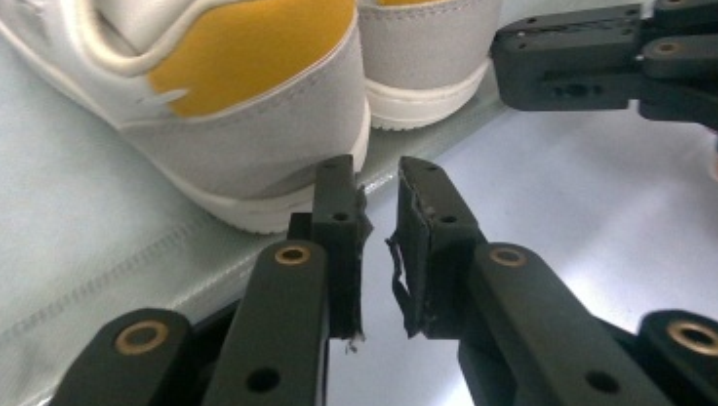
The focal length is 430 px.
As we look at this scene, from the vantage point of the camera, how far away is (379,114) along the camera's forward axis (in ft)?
0.47

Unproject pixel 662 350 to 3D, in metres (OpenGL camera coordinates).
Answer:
(0.040, -0.019, -0.056)

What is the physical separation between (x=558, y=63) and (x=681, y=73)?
0.03 meters

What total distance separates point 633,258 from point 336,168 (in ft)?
0.38

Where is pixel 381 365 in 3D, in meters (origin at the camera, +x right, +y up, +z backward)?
(0.007, -0.048, -0.127)

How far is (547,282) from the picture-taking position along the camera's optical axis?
0.216 ft

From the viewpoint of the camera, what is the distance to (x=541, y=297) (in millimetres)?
62

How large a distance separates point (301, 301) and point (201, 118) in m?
0.05

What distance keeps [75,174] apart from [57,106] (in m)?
0.03

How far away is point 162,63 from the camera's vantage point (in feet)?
0.26

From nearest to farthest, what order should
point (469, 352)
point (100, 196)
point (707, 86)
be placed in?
point (469, 352), point (707, 86), point (100, 196)

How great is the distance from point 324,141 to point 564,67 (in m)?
0.08

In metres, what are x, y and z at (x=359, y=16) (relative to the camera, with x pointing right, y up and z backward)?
(0.000, 0.053, -0.120)

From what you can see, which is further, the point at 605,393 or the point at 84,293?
the point at 84,293

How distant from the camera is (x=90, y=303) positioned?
0.402ft

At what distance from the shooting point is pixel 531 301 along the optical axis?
61 millimetres

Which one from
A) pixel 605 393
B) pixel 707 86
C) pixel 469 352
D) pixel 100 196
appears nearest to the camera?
pixel 605 393

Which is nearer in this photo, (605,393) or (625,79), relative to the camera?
(605,393)

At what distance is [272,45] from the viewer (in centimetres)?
8.4

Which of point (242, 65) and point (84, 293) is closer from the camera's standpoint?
point (242, 65)

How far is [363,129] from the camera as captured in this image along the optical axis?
0.386 ft

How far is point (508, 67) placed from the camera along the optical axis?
5.55 inches

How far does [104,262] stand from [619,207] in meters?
0.18
